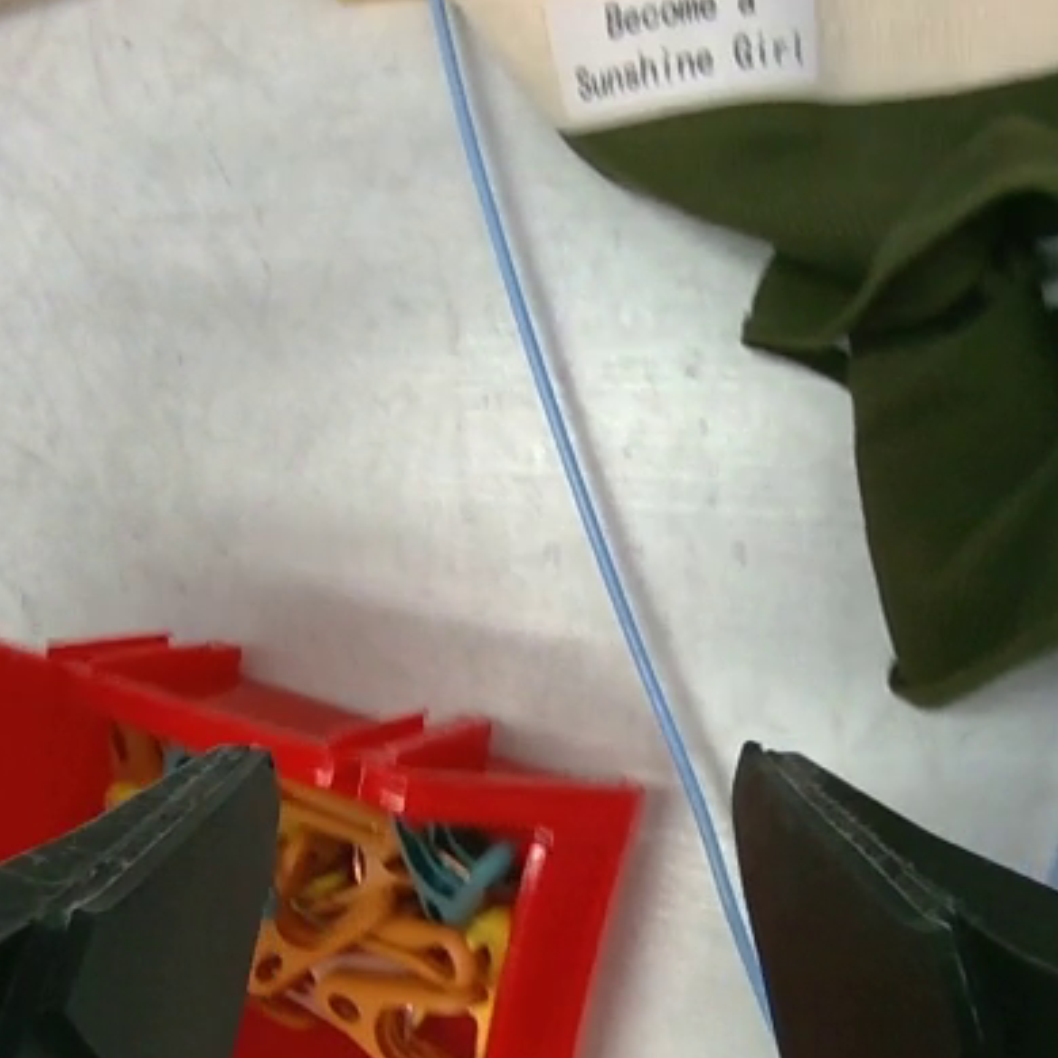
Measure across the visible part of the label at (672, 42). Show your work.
Real size ≈ 6.1 cm
Edges: (555, 61), (815, 21)
Size in pixels = √((815 − 555)² + (61 − 21)²) = 263 px
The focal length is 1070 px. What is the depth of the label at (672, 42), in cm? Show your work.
Depth = focal length × real size ÷ size in pixels = 1070 × 6.1 ÷ 263 = 24.8 cm
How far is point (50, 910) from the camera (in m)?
0.087
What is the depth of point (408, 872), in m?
0.304
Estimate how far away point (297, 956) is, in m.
0.302
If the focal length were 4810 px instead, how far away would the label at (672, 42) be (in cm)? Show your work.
Depth = focal length × real size ÷ size in pixels = 4810 × 6.1 ÷ 263 = 111.6 cm
